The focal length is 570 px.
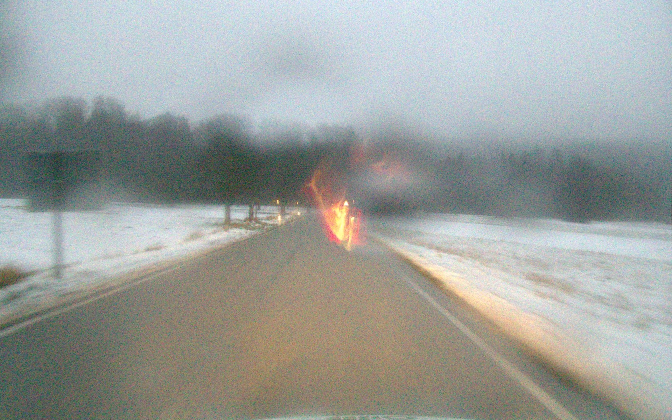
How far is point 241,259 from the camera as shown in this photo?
659 inches

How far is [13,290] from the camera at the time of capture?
1246 cm

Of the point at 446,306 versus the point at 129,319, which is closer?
the point at 129,319

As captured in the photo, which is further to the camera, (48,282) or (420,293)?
(48,282)

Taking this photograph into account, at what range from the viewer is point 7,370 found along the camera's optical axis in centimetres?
561

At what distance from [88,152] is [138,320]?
8214 millimetres

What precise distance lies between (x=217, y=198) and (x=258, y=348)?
37306 millimetres

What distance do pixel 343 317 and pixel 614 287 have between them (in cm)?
1201

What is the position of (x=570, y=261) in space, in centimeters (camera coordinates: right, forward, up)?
(1091, 2693, -248)

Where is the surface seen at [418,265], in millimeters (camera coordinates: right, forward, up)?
(2088, 15261, -1512)

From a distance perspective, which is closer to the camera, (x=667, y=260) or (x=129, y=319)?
(x=129, y=319)

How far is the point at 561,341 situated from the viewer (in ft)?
21.7

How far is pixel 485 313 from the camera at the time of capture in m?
8.58

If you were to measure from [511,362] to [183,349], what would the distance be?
11.7 feet

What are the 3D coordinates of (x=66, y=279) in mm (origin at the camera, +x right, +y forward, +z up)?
(-7182, 14764, -1813)

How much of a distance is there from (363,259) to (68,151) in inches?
350

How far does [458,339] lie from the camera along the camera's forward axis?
6827mm

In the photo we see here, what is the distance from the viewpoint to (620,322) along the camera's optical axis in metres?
9.25

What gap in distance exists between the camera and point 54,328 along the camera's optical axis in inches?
290

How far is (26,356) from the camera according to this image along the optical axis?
6.02 meters

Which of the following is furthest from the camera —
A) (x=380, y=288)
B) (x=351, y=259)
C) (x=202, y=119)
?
(x=202, y=119)

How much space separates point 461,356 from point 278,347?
208 cm

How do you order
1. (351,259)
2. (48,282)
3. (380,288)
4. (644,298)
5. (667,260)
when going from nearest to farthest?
(380,288) → (48,282) → (644,298) → (351,259) → (667,260)
